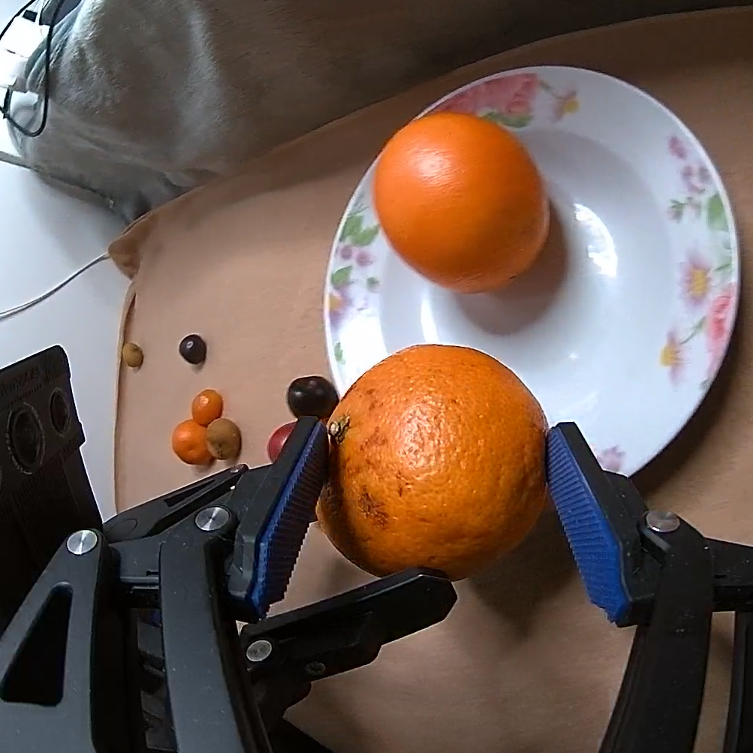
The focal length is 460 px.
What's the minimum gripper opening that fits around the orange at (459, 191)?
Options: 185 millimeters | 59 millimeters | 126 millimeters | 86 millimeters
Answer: 59 millimeters
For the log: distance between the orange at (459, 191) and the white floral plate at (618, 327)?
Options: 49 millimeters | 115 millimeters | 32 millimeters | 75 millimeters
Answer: 75 millimeters
